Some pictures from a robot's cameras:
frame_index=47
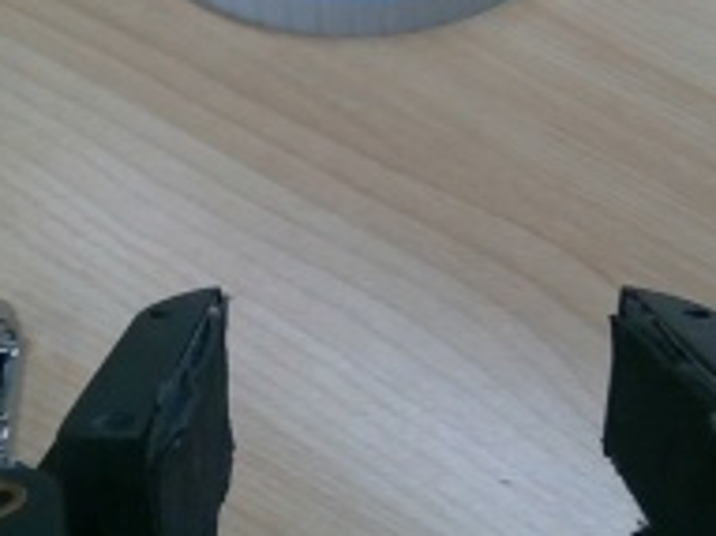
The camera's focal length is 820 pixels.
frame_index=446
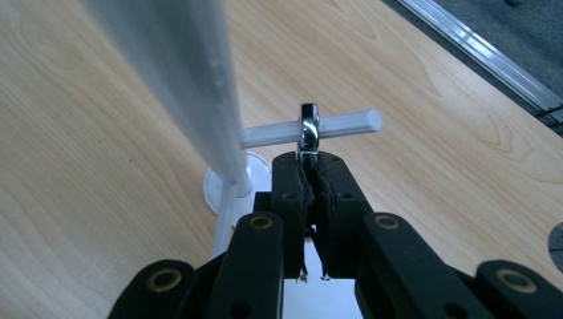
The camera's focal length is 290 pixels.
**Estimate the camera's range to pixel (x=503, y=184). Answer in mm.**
That's 260 millimetres.

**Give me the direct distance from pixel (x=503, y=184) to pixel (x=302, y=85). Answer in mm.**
My estimate is 205 millimetres.

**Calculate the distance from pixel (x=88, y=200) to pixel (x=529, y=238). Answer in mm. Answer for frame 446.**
About 378 millimetres apart.

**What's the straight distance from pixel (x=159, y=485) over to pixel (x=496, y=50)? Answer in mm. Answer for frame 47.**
Around 221 millimetres, point to point.

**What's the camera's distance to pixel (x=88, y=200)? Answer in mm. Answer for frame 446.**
237 millimetres or so.

